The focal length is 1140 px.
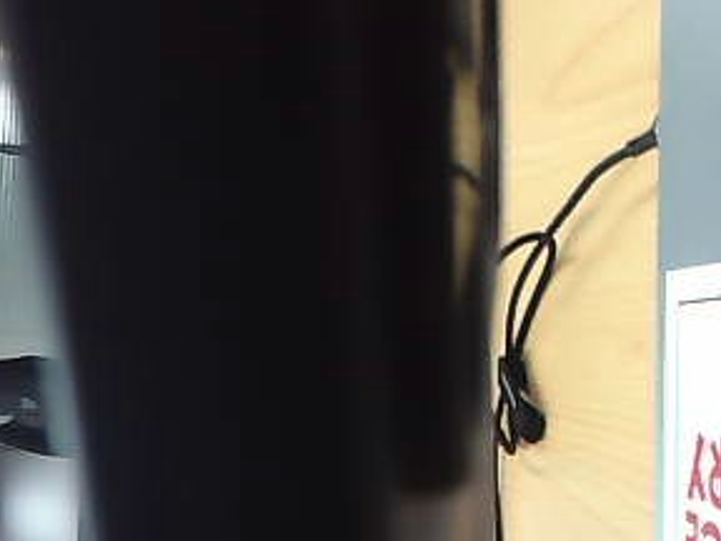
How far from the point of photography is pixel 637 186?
375 millimetres

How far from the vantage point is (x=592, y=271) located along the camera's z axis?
1.360 ft

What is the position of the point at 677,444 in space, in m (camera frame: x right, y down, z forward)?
(0.082, 0.045, 0.287)

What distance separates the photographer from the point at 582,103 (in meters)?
0.435

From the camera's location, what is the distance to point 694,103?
287mm

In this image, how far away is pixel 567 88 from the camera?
0.454 metres

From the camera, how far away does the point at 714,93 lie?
0.904ft

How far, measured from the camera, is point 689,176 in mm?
288

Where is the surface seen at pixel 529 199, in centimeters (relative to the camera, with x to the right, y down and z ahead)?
(7.4, -3.2, 49.5)

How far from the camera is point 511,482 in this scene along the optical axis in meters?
0.496

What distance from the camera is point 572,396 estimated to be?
0.428 m
